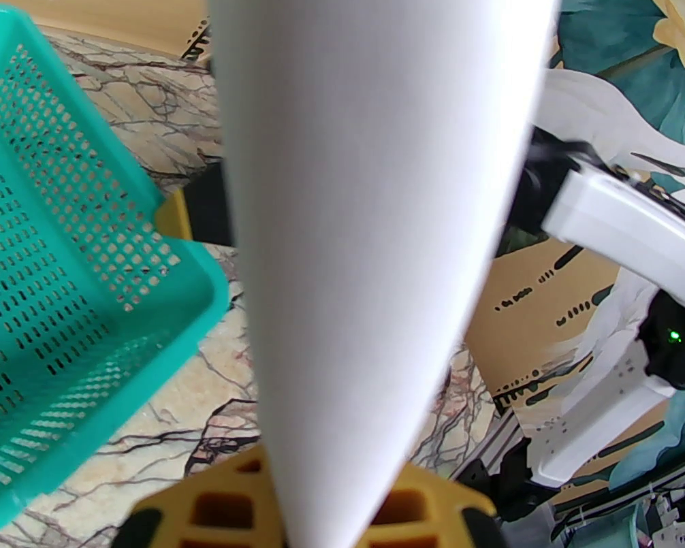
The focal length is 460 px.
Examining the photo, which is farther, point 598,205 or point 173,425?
point 173,425

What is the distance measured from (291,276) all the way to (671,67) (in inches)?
34.64

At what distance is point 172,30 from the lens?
22.64 inches

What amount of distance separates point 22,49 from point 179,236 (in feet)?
0.765

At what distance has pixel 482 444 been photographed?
0.668 metres

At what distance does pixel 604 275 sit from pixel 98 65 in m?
0.852

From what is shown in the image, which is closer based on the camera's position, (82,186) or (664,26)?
(82,186)

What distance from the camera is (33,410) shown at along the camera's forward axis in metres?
0.242

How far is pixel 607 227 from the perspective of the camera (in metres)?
0.276

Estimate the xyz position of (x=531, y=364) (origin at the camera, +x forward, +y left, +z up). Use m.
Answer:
(0.787, -0.355, -0.174)

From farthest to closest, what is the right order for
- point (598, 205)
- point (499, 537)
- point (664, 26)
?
point (664, 26)
point (598, 205)
point (499, 537)

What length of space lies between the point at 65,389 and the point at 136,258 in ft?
0.384

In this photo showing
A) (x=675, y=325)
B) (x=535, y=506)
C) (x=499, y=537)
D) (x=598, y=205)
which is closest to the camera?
(x=499, y=537)

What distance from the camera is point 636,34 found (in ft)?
1.967

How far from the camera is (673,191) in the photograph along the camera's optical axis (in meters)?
0.610

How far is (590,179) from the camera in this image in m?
0.264

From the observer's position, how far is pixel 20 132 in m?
0.307

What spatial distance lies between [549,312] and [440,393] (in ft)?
0.908

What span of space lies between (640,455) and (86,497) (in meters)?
0.871

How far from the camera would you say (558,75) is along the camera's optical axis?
27.86 inches

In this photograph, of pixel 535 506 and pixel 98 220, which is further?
pixel 535 506

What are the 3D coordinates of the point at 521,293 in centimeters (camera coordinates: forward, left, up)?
(79.6, -33.1, -4.0)

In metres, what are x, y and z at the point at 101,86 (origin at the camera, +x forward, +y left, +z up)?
(0.457, 0.290, 0.222)
